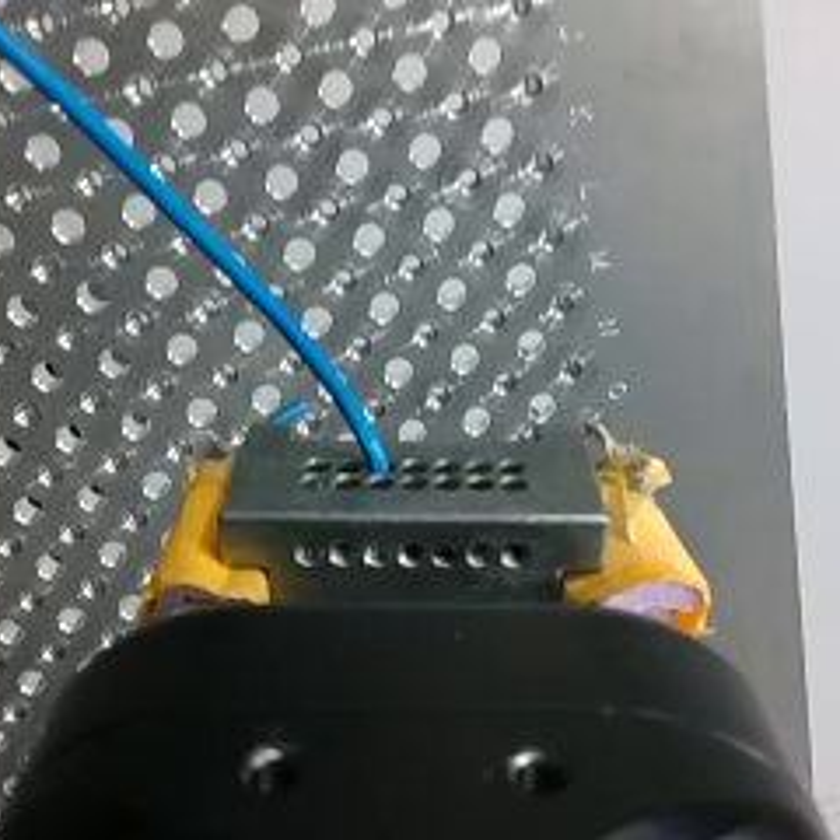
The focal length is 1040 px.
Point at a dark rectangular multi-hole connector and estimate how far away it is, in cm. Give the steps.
Location: (477, 523)
Endpoints: (225, 513), (603, 518)
Apparent size = √((603 - 225)² + (518 - 513)²) = 378 px
Actual size ≈ 4.2 cm
Distance = focal length × actual size / apparent size = 1040 × 4.2 / 378 = 11.6 cm
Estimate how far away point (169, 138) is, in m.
0.283
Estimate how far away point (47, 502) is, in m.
0.324
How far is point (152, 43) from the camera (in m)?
0.273
